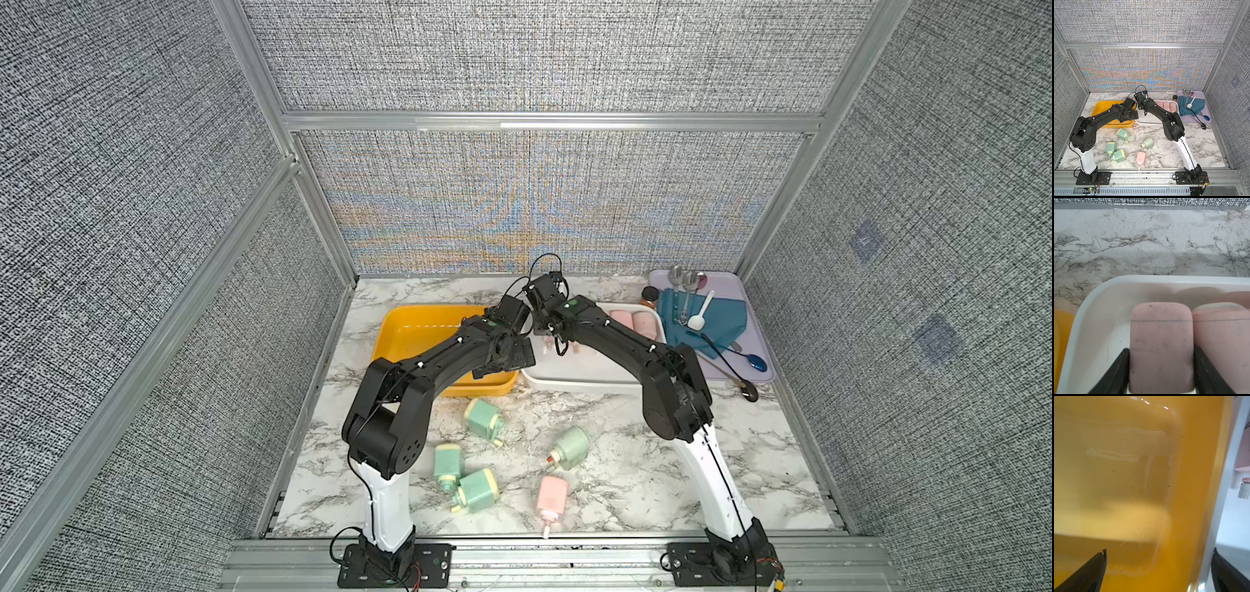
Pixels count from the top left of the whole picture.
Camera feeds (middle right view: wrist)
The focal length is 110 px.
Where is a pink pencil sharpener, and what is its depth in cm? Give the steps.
Location: (1161, 333)
Edge pixels: (1129, 348), (1193, 348)
Span in pixels = 1193 − 1129 = 64 px
Physical span ≈ 5.1 cm
Depth = focal length × physical span ÷ span in pixels = 110 × 5.1 ÷ 64 = 8.8 cm
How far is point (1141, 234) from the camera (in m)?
0.214
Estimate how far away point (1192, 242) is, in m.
0.214
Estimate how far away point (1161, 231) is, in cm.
21.8
